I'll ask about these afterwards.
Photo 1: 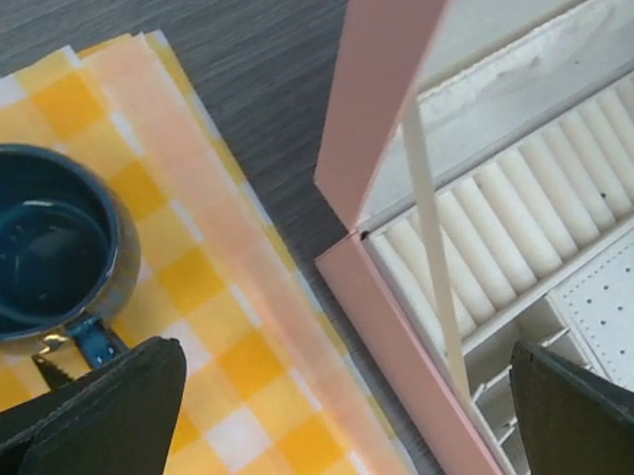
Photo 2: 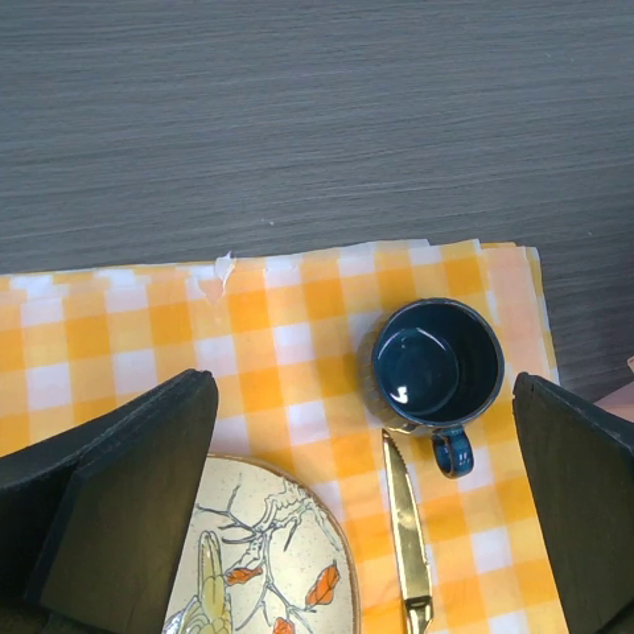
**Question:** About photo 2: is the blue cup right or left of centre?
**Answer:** right

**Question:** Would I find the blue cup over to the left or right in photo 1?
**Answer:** left

